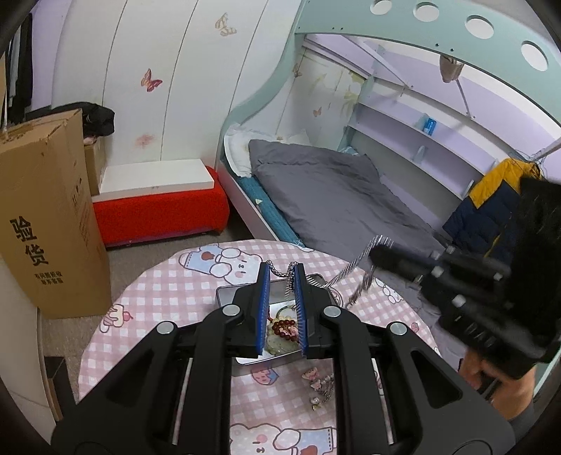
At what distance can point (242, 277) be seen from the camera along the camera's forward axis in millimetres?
319

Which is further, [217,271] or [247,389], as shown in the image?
[217,271]

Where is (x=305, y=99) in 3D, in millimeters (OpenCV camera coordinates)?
(172, -852, 1424)

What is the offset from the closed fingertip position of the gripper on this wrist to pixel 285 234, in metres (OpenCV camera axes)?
(0.013, 0.041, 0.764)

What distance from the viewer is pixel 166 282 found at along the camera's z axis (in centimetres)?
26.8

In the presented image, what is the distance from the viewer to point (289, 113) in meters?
1.440

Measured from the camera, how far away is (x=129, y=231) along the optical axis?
2.989 ft

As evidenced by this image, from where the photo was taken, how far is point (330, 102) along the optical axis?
1.542 meters

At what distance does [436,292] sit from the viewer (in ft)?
0.308

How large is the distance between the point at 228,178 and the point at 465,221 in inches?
56.85

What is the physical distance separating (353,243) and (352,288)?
0.512 meters

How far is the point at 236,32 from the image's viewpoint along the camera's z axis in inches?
34.49

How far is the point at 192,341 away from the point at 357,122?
2.060 metres

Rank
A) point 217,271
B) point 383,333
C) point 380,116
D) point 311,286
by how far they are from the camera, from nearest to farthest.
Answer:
point 383,333 → point 311,286 → point 217,271 → point 380,116

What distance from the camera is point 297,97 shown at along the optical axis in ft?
4.535

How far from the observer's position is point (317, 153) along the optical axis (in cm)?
137.3

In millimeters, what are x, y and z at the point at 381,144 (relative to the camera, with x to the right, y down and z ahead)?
(848, -614, 1644)

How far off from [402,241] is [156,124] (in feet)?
4.780

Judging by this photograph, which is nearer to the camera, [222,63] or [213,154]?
[222,63]

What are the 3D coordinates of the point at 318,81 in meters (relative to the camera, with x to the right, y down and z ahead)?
(0.271, -0.994, 1.366)

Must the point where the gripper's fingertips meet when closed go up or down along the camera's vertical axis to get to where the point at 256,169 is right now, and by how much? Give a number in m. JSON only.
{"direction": "up", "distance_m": 0.288}

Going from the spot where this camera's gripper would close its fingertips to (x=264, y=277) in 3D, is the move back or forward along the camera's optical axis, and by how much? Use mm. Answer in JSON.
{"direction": "back", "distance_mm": 27}

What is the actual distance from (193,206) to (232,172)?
30.1 centimetres

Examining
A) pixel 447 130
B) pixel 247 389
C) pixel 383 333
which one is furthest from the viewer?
pixel 447 130

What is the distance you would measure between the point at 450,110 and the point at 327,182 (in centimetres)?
114.6

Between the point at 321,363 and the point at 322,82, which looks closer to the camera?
the point at 321,363

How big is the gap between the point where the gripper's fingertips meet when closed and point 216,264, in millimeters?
221
